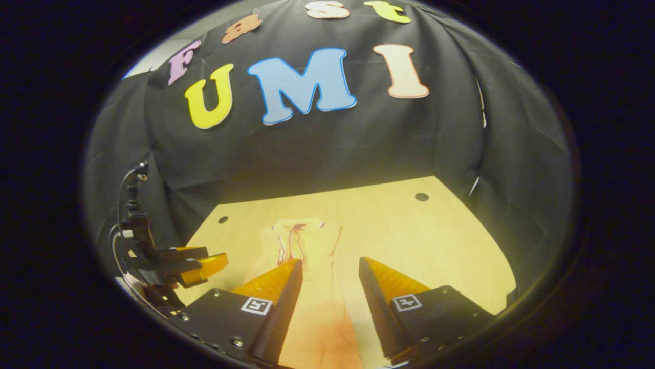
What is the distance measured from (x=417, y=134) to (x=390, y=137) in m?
0.13

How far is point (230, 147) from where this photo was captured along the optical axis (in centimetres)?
60.1

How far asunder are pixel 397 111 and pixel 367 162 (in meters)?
0.27

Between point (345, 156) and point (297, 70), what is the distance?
0.43 meters

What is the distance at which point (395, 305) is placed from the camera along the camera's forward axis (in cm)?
6.0

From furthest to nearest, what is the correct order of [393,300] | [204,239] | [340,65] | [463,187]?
[463,187] → [204,239] → [340,65] → [393,300]

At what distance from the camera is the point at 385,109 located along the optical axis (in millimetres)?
528

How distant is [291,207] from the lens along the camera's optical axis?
65.1 centimetres

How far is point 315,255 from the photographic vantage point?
397 millimetres

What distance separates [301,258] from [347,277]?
127 mm

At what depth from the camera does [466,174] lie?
58.0 centimetres

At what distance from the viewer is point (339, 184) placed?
70.7 cm

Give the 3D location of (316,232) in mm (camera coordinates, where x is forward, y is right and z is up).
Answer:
(487, -35, -152)

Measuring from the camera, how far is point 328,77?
0.47 metres

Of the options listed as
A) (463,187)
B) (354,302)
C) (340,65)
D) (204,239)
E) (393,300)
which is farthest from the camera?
(463,187)

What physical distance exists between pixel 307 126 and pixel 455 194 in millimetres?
789

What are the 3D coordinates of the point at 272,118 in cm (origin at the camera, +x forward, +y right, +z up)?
(54.7, -21.2, 30.6)

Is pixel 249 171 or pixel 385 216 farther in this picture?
pixel 249 171

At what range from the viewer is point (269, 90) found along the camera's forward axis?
485 mm

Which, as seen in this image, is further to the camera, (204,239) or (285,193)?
(285,193)

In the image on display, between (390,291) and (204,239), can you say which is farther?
(204,239)

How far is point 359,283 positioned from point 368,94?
673 millimetres

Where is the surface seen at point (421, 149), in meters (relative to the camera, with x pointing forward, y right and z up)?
(0.604, 0.405, 0.193)
